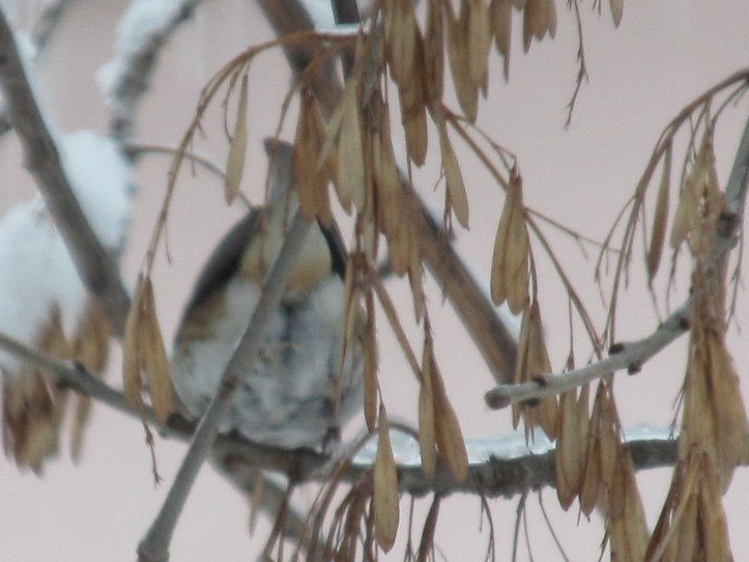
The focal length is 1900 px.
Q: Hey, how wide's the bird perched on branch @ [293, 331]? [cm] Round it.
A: 6
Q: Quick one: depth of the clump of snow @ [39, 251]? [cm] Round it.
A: 68
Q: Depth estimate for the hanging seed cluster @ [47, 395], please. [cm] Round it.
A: 63
